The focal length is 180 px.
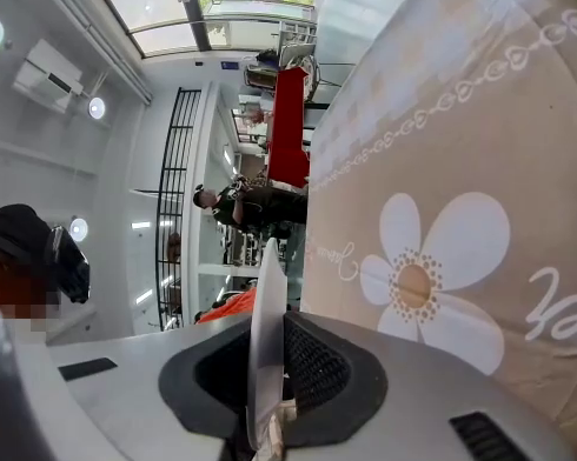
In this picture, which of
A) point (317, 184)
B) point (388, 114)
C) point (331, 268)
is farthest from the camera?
point (317, 184)

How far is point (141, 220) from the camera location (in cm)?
457.6

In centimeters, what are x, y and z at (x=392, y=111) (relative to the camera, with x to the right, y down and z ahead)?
(12.2, -13.6, 16.9)

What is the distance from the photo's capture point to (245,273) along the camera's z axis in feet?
15.017

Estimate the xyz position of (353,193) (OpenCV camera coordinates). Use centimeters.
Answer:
(10.1, -5.7, 26.5)

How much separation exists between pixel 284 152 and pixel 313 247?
2.904 ft

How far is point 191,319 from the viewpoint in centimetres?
447.0

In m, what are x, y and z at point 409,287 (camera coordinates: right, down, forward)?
(0.114, 0.054, 0.149)

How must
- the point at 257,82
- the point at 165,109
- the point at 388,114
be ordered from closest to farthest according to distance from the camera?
the point at 388,114, the point at 257,82, the point at 165,109

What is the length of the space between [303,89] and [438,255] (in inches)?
57.05

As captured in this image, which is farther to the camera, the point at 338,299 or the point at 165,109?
the point at 165,109

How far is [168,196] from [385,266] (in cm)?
550.8

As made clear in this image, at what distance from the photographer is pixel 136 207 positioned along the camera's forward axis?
439.6 cm

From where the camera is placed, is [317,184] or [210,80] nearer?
[317,184]

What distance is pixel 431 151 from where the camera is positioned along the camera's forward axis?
0.414ft

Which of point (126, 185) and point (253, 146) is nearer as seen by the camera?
point (126, 185)

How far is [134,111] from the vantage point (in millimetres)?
3725

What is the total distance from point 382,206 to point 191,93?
20.687 ft

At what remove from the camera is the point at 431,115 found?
0.119 meters

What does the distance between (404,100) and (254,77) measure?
479.1 centimetres

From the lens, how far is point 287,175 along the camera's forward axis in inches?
63.69

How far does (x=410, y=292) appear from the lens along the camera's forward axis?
0.481ft

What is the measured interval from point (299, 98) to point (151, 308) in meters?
7.339
